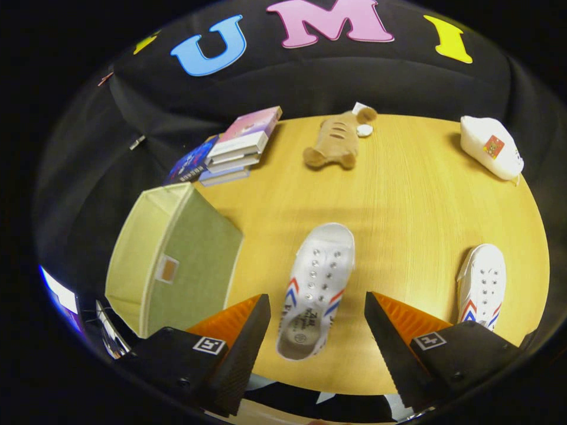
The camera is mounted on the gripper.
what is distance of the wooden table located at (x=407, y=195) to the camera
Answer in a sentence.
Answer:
The wooden table located at (x=407, y=195) lies at roughly 31.0 cm from the camera.
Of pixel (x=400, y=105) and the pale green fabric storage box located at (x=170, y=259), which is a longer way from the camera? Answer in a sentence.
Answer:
Between pixel (x=400, y=105) and the pale green fabric storage box located at (x=170, y=259), the greater distance from the camera belongs to pixel (x=400, y=105).
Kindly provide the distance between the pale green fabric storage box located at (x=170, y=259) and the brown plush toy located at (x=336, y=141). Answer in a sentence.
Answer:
From the pale green fabric storage box located at (x=170, y=259) to the brown plush toy located at (x=336, y=141) it is 40.3 cm.
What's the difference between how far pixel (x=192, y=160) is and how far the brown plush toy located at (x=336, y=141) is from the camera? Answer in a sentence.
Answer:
Relative to the brown plush toy located at (x=336, y=141), pixel (x=192, y=160) is further back by 20.2 cm.
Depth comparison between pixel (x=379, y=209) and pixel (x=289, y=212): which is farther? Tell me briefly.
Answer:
For pixel (x=379, y=209) versus pixel (x=289, y=212), the deeper object is pixel (x=289, y=212).
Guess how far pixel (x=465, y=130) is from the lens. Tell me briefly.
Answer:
From the lens, pixel (x=465, y=130) is about 24.7 cm away.
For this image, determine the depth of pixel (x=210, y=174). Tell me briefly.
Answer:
The distance from the camera to pixel (x=210, y=174) is 53.5 cm.
